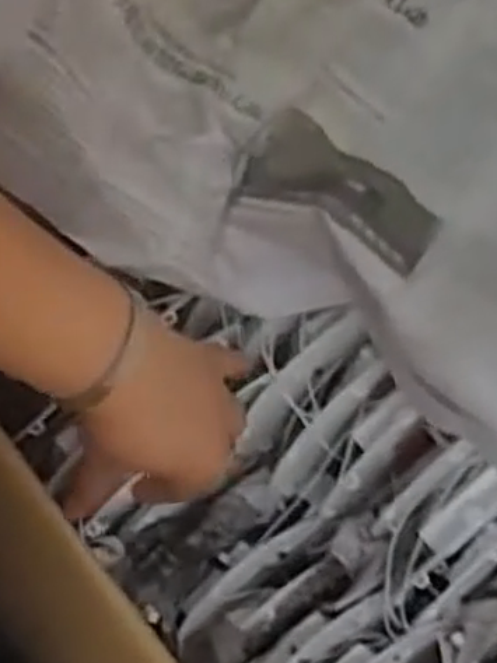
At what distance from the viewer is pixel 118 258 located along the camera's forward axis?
1.504 ft

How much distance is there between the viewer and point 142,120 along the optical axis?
1.511 feet

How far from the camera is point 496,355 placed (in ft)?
1.55

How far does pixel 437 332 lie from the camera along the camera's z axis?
464 mm

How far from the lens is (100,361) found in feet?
1.24

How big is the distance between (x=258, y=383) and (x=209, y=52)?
0.18 meters

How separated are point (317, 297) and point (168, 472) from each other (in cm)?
13.5

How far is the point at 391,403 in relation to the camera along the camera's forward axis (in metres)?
0.52

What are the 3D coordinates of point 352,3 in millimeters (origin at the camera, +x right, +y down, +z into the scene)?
(52, -165, 490)

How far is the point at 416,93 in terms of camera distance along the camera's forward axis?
52.2 cm

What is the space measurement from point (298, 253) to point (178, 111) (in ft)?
0.31

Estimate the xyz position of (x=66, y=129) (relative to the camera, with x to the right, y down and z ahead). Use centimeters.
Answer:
(-8.2, -9.1, 43.1)

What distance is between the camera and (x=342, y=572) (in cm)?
57.5

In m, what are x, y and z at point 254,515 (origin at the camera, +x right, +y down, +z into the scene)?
(0.003, 0.117, 0.604)

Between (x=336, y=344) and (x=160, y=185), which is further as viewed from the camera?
(x=336, y=344)

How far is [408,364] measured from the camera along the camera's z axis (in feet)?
1.52

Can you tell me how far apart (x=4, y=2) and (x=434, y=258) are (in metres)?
0.23

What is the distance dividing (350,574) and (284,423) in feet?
0.33

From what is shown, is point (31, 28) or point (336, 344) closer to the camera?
point (31, 28)

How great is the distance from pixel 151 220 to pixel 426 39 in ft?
0.61
